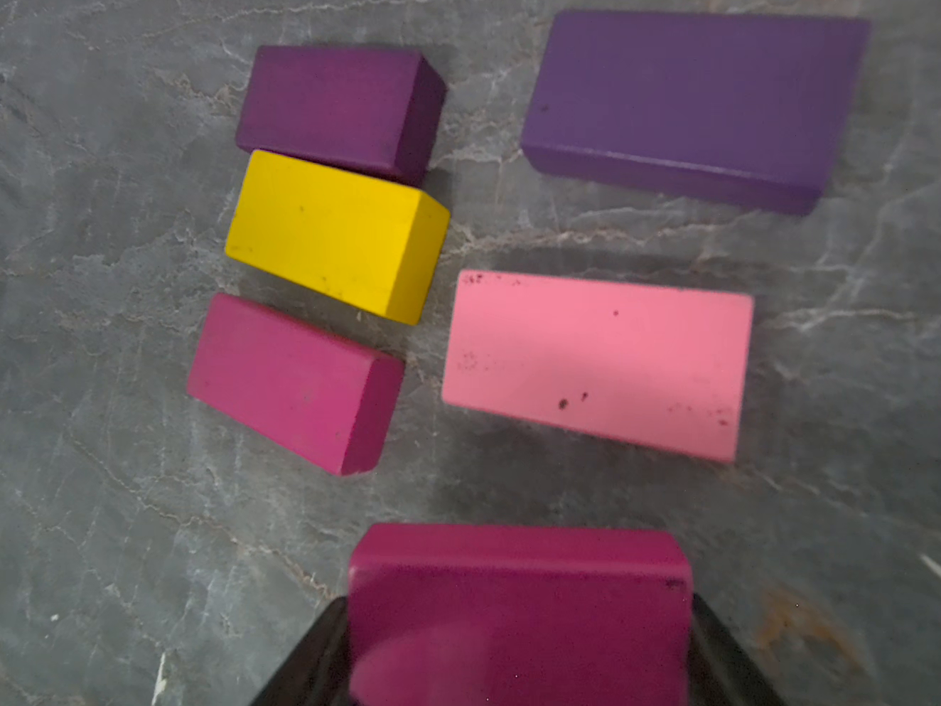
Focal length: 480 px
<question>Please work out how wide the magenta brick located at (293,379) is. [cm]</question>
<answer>~3.0 cm</answer>
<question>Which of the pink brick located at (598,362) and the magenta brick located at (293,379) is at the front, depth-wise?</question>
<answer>the pink brick</answer>
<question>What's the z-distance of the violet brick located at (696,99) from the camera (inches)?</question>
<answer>~3.6 in</answer>
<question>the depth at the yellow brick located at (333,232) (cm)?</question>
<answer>~12.3 cm</answer>
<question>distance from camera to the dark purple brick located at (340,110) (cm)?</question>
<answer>~12.6 cm</answer>
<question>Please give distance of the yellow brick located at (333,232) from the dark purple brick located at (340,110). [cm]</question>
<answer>~3.1 cm</answer>
